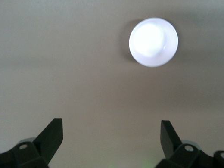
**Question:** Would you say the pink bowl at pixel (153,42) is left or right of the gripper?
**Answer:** Right.

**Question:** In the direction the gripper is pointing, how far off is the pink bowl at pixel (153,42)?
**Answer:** 283 millimetres.

